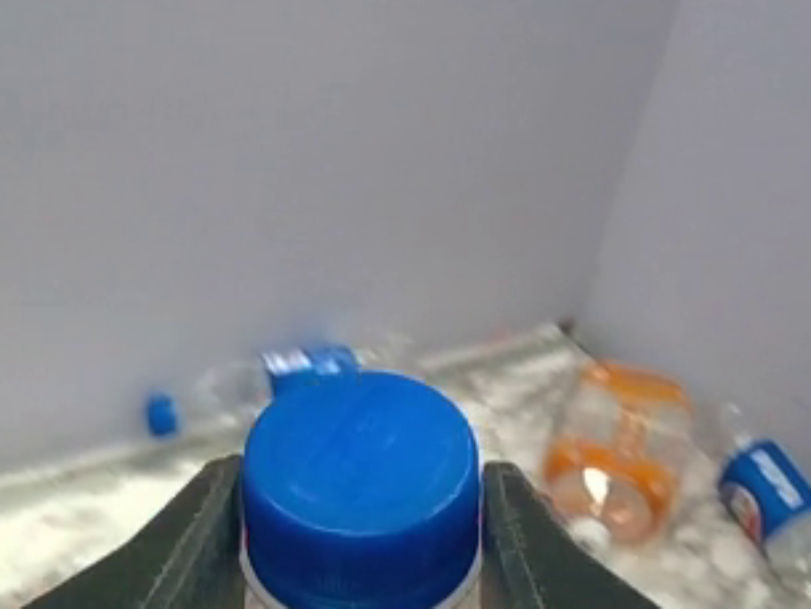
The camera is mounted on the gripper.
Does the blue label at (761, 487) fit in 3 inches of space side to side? yep
